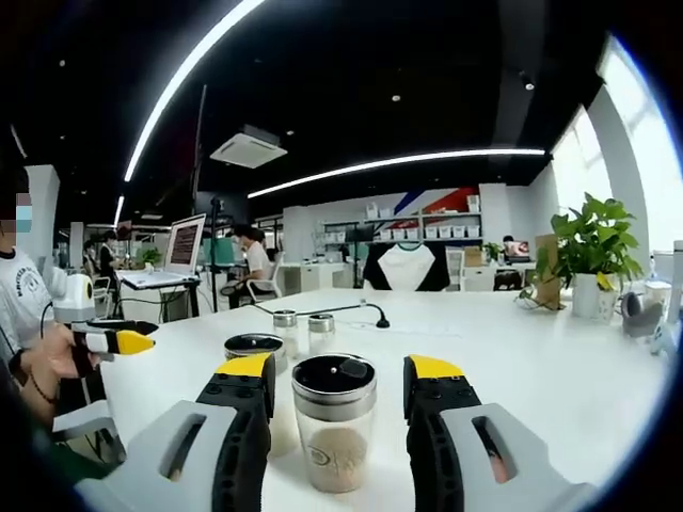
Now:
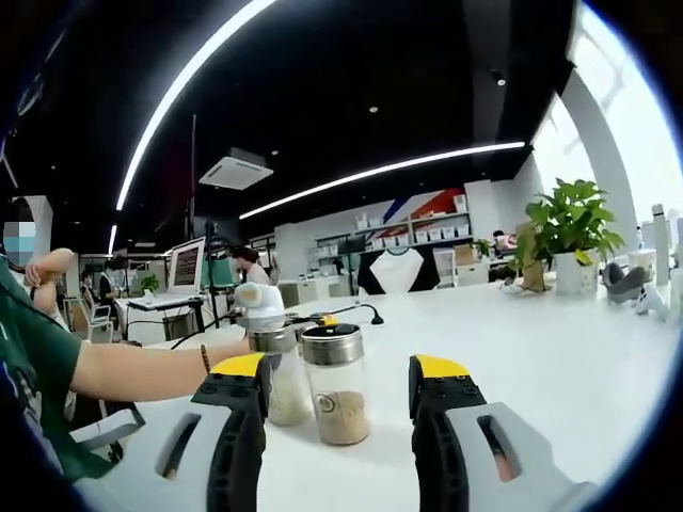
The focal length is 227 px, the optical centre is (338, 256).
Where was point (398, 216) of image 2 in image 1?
[409, 209]
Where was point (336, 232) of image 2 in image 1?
[345, 218]
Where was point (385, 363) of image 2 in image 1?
[391, 380]
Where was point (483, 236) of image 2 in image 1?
[494, 240]
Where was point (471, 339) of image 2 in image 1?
[485, 360]
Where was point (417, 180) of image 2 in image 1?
[432, 176]
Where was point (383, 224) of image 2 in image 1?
[393, 216]
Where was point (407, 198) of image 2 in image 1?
[420, 193]
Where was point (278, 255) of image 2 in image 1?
[284, 237]
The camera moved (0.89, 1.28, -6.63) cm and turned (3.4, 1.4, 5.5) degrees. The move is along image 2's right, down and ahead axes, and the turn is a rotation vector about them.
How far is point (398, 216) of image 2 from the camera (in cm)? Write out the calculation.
In image 1: (409, 209)
Lens distortion: small
Without the rotation = (409, 209) rotated by (-3.4, -1.4, -5.5) degrees = (398, 217)
Shift in y = 217 − 216 = 1 px, too small to triangulate
Estimated depth ≈ 523.2 cm
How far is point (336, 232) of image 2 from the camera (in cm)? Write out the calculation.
In image 1: (345, 218)
Lens distortion: small
Without the rotation = (345, 218) rotated by (-3.4, -1.4, -5.5) degrees = (336, 231)
Shift in y = 231 − 232 = -1 px, too small to triangulate
Estimated depth ≈ 573.4 cm
